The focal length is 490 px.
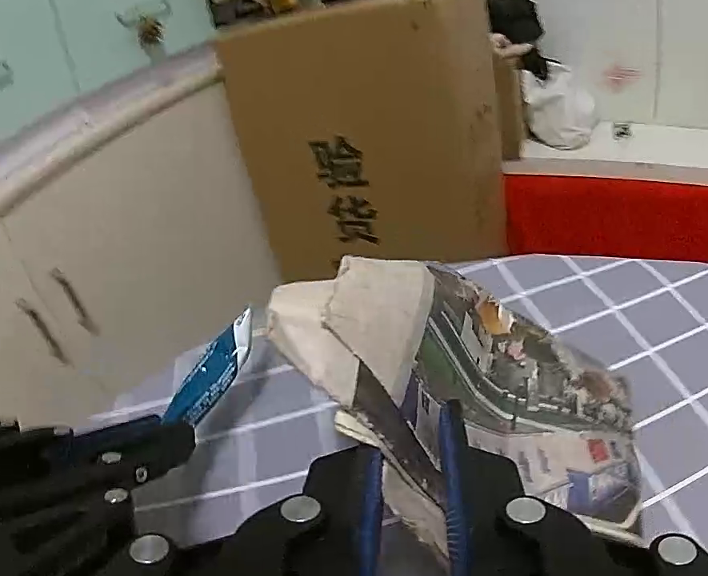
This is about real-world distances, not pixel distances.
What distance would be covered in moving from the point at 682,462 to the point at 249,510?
0.577 feet

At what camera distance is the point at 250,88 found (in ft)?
2.813

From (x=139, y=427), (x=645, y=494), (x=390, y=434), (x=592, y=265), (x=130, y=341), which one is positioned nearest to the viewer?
(x=390, y=434)

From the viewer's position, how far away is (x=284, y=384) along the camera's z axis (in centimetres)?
24.2

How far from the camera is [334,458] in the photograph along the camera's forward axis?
9.7cm

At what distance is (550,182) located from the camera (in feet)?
3.522

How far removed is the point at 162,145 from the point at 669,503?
871mm

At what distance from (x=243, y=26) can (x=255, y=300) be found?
0.600m

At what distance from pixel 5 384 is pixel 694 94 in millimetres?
1680

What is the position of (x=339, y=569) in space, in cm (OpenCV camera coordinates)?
(-0.3, 4.4, 6.8)

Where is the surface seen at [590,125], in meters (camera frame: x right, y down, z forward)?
(0.610, -0.432, 1.136)

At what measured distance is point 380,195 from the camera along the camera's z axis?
0.887m

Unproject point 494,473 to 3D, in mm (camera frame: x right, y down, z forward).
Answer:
(27, 37, 89)

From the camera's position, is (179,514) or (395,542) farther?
(179,514)

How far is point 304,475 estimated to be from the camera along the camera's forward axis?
19.6cm

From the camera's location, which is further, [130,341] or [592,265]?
[130,341]

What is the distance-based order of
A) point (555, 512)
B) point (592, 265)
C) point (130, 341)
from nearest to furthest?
point (555, 512) → point (592, 265) → point (130, 341)

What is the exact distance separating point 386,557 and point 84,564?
10.7 centimetres

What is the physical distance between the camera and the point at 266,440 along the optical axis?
215 mm

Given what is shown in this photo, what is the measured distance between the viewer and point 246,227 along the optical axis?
1037 millimetres

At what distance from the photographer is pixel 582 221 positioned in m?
1.075

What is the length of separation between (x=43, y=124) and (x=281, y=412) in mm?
741

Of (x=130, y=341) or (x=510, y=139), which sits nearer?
(x=130, y=341)
